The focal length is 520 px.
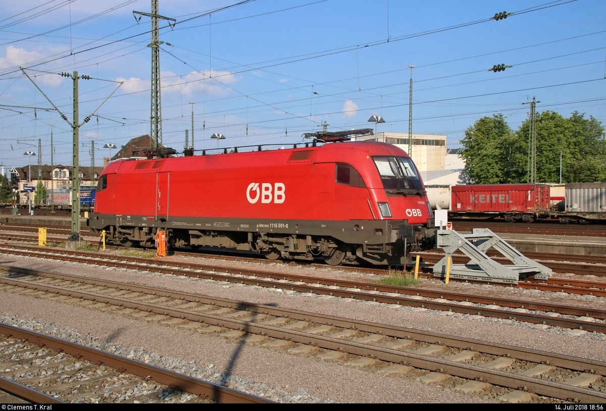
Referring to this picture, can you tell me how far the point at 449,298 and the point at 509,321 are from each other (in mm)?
1960

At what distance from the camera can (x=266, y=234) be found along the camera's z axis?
1750 centimetres

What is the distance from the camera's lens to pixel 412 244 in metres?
15.1

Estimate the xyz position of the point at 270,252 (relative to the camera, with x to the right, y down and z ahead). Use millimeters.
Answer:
(-1126, 1649, 18266)

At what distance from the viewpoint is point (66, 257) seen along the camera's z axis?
19797 mm

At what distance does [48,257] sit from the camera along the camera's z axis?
20.5 metres

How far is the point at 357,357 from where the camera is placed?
751 cm

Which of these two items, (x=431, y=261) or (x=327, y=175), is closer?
(x=327, y=175)

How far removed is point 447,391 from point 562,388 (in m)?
1.26

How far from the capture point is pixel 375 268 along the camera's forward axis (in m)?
16.1

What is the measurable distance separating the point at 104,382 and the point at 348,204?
938 centimetres

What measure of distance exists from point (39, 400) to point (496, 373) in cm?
530

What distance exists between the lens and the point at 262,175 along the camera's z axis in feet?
56.5

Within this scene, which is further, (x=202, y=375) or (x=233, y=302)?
(x=233, y=302)

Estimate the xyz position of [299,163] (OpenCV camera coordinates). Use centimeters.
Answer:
(-10, -130, 1614)

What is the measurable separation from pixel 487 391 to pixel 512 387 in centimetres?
31

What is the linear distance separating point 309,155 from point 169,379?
1053 centimetres

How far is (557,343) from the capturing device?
8.14 meters

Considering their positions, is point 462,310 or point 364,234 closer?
point 462,310

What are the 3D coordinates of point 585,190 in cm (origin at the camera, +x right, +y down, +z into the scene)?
(2116, -110, 3897)

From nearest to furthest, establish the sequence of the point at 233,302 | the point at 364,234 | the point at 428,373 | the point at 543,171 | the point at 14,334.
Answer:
the point at 428,373, the point at 14,334, the point at 233,302, the point at 364,234, the point at 543,171

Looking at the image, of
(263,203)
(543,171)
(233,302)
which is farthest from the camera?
(543,171)

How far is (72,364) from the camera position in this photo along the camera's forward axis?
735 cm
